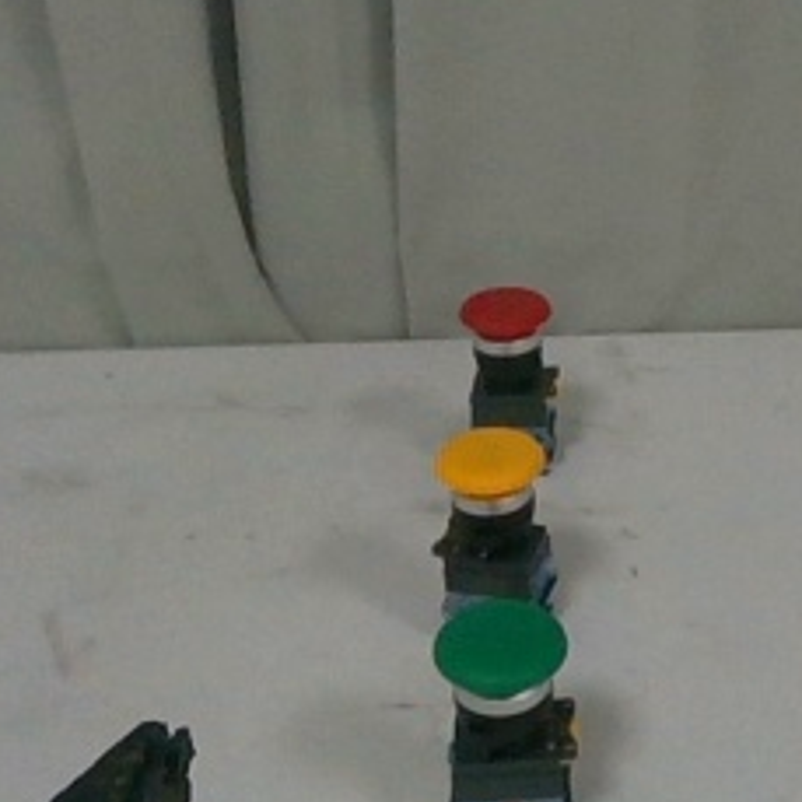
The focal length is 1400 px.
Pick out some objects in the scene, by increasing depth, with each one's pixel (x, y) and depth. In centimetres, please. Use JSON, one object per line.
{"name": "green push button", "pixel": [506, 649], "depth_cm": 40.1}
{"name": "yellow push button", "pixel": [488, 464], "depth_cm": 48.4}
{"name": "red push button", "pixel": [513, 313], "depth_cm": 58.2}

